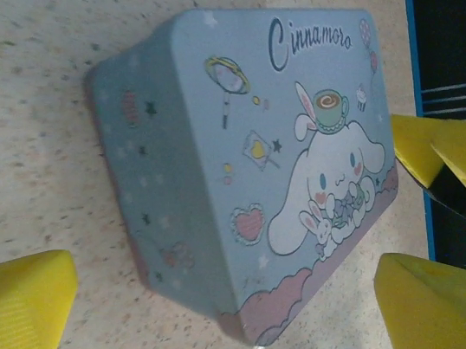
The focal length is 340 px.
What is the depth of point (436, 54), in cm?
55.1
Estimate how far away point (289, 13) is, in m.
0.15
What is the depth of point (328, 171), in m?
0.17
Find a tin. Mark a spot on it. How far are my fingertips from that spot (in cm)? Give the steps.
Where the fingertips would meet: at (224, 268), depth ≈ 9.3 cm
Tin: at (246, 171), depth ≈ 12.6 cm
Forward = object depth - fingertip depth = 12.6 - 9.3 = 3.3 cm
Right of the fingertips ≈ 0.9 cm
Down from the fingertips ≈ -2.4 cm
Total distance = √(forward² + right² + down²) = √(3.3² + 0.9² + (-2.4)²) = 4.2 cm
